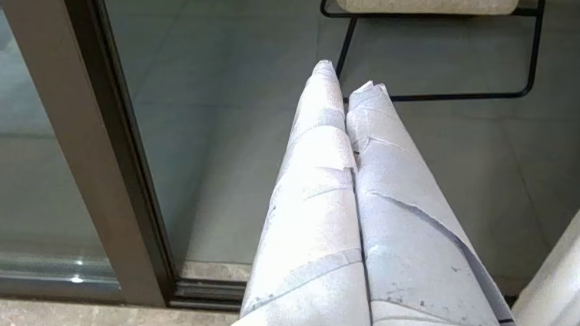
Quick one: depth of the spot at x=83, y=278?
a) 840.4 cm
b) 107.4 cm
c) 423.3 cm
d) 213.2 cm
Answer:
b
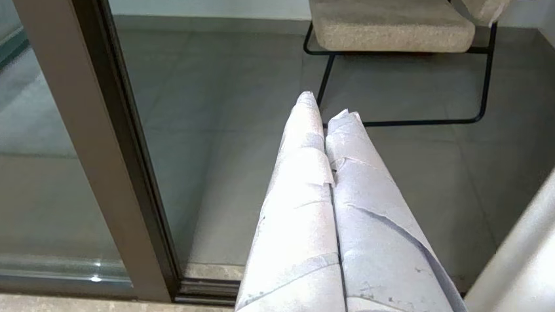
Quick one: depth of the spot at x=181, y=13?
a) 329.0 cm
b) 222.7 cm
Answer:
b
